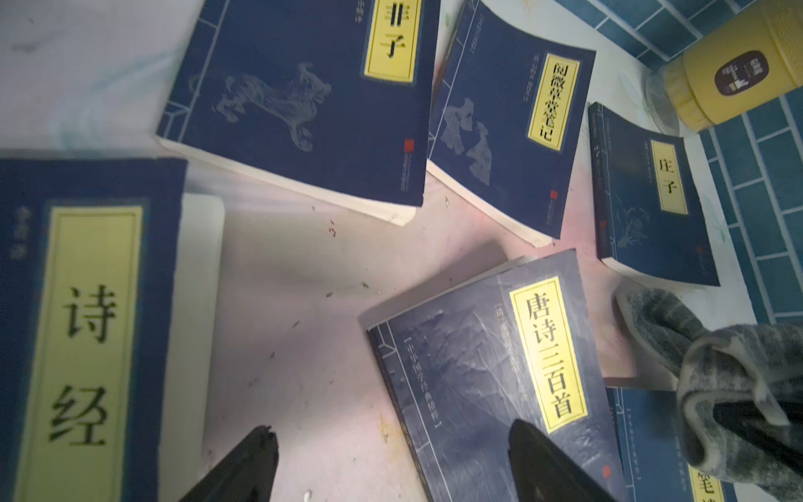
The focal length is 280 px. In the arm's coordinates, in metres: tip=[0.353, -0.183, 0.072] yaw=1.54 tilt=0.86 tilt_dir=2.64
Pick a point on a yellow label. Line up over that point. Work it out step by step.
Yellow label: pixel (542, 321)
Going straight down, the gripper lands at: (342, 402)
Offset right in the image ≈ 0.119 m
Offset up in the image ≈ 0.041 m
Image right, in the arm's axes = (cos(yaw), sin(yaw)) = (cos(1.54), sin(1.54)) = (0.031, 1.000)
Image up, in the arm's axes = (-sin(yaw), cos(yaw)) = (-1.000, 0.031)
Move = offset right × image right + offset up × image up = 0.119 × (0.031, 1.000) + 0.041 × (-1.000, 0.031) = (-0.037, 0.120) m
Goal = tip + move = (0.353, -0.183) + (-0.037, 0.120) = (0.316, -0.063) m
Length of the move = √((-0.037)² + 0.120²) = 0.126 m
Lined up before moving (within 0.02 m)? 0.126 ≥ 0.02, so no
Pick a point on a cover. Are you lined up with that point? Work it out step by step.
Cover: pixel (486, 358)
Going straight down, the gripper lands at: (342, 402)
Offset right in the image ≈ 0.084 m
Offset up in the image ≈ 0.020 m
Image right, in the arm's axes = (cos(yaw), sin(yaw)) = (cos(1.54), sin(1.54)) = (0.031, 1.000)
Image up, in the arm's axes = (-sin(yaw), cos(yaw)) = (-1.000, 0.031)
Move = offset right × image right + offset up × image up = 0.084 × (0.031, 1.000) + 0.020 × (-1.000, 0.031) = (-0.017, 0.085) m
Goal = tip + move = (0.353, -0.183) + (-0.017, 0.085) = (0.336, -0.098) m
Length of the move = √((-0.017)² + 0.085²) = 0.087 m
Lined up (within 0.02 m)? 0.087 ≥ 0.02, so no
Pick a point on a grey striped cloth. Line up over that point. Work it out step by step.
Grey striped cloth: pixel (704, 361)
Going straight down, the gripper lands at: (342, 402)
Offset right in the image ≈ 0.251 m
Offset up in the image ≈ 0.018 m
Image right, in the arm's axes = (cos(yaw), sin(yaw)) = (cos(1.54), sin(1.54)) = (0.031, 1.000)
Image up, in the arm's axes = (-sin(yaw), cos(yaw)) = (-1.000, 0.031)
Move = offset right × image right + offset up × image up = 0.251 × (0.031, 1.000) + 0.018 × (-1.000, 0.031) = (-0.010, 0.252) m
Goal = tip + move = (0.353, -0.183) + (-0.010, 0.252) = (0.343, 0.069) m
Length of the move = √((-0.010)² + 0.252²) = 0.252 m
Lined up before moving (within 0.02 m)? 0.252 ≥ 0.02, so no
